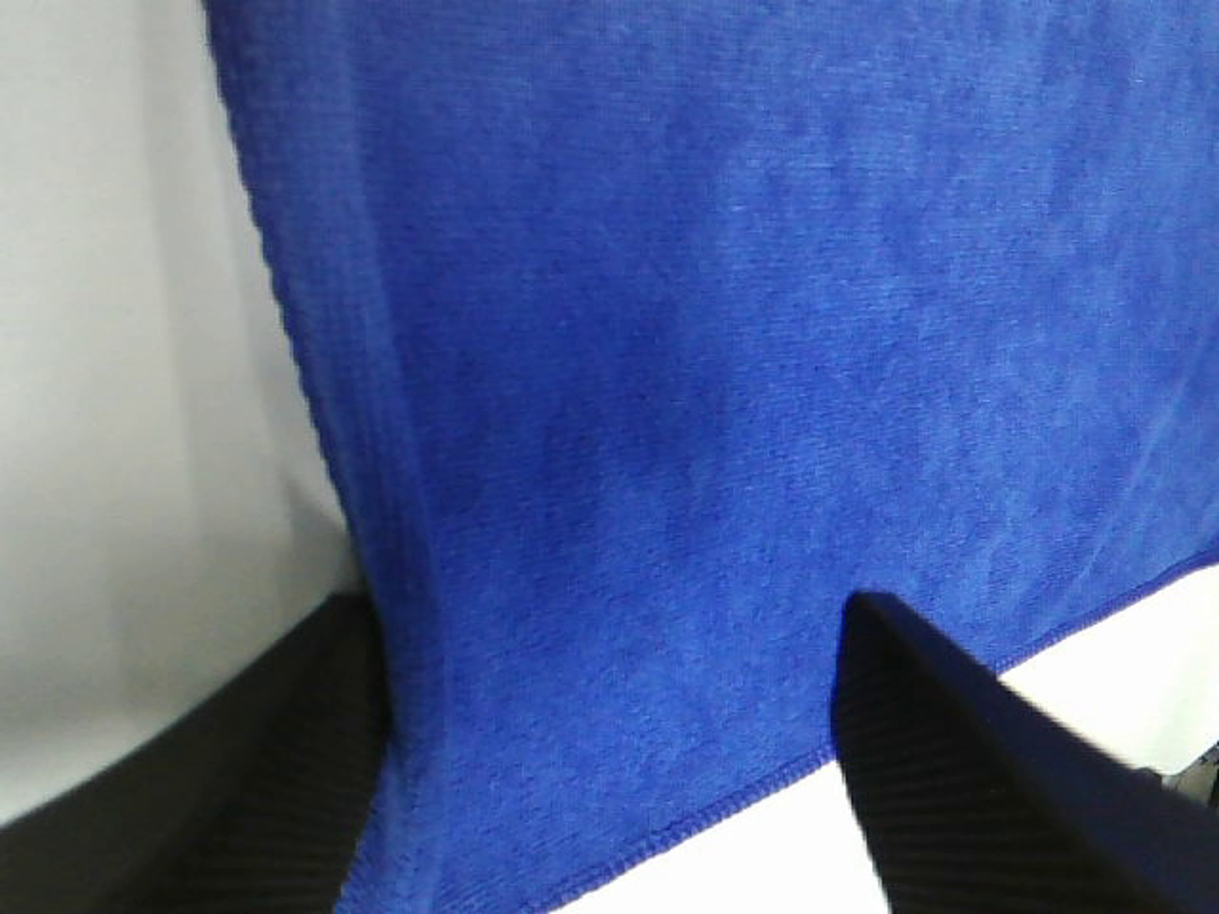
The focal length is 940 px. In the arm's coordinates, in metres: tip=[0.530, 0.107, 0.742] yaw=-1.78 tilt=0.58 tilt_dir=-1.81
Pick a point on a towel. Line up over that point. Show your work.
Towel: pixel (722, 383)
Going straight down, the gripper lands at: (527, 589)
Offset right in the picture ~ 0.037 m
Offset up in the picture ~ 0.024 m
Picture right, in the arm's axes = (cos(yaw), sin(yaw)) = (cos(-1.78), sin(-1.78)) = (-0.208, -0.978)
Picture up, in the arm's axes = (-sin(yaw), cos(yaw)) = (0.978, -0.208)
Move = offset right * picture right + offset up * picture up = 0.037 * (-0.208, -0.978) + 0.024 * (0.978, -0.208) = (0.016, -0.041) m
Target = tip + move = (0.530, 0.107) + (0.016, -0.041) = (0.546, 0.066) m
Length of the move = sqrt(0.016**2 + (-0.041)**2) = 0.044 m
Lined up before moving (within 0.02 m)? 0.044 >= 0.02, so no
